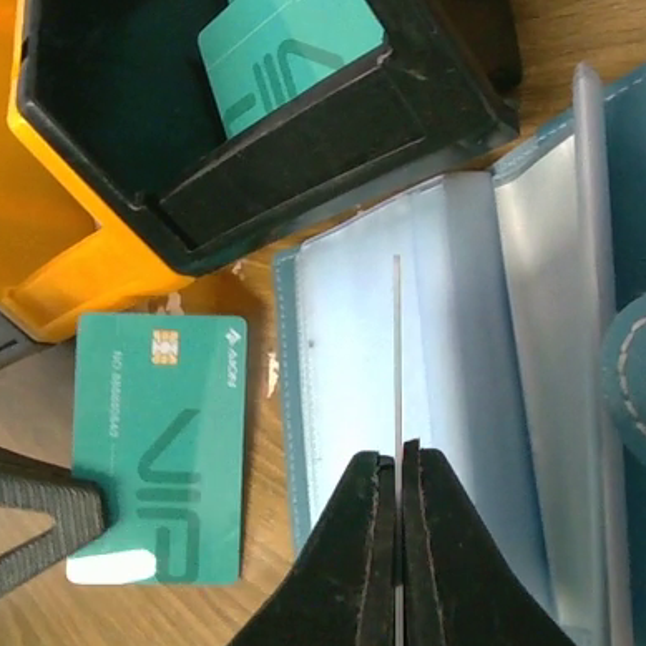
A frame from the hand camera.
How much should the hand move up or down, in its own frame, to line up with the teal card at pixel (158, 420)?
down by 6.3 centimetres

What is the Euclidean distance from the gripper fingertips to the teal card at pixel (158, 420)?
13.4 centimetres

